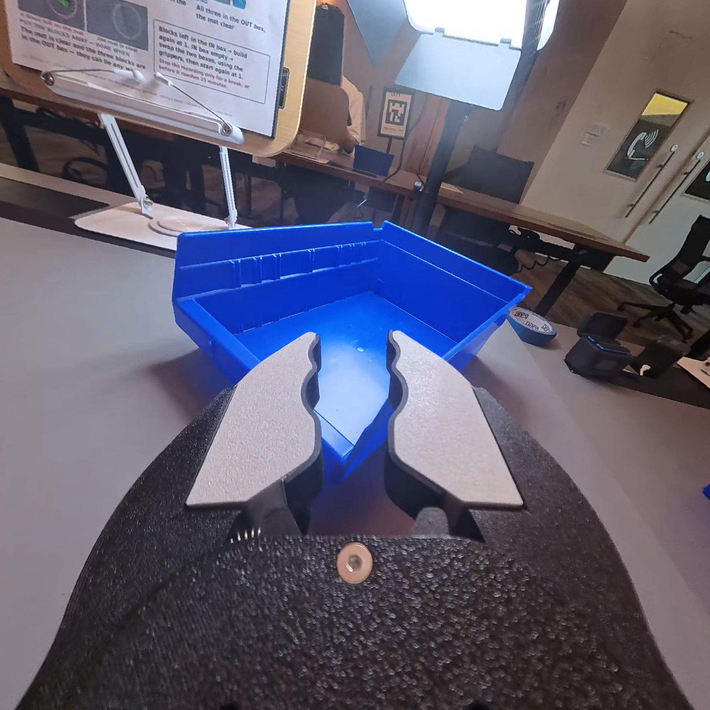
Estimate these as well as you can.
Quick one: depth of point (401, 216)?
A) 362.4 cm B) 1141.7 cm C) 643.2 cm D) 204.2 cm
D
What is the distance between point (371, 356) and point (519, 56), measured point to point?
A) 44.7 cm B) 71.6 cm
A
Which one is deeper in the image, point (679, 293) or point (519, 56)?
A) point (519, 56) B) point (679, 293)
B
distance camera point (371, 356)
A) 33.4 cm B) 18.1 cm
A
What is the depth value of point (304, 396)?
A) 3.7 cm B) 5.8 cm C) 9.1 cm
C
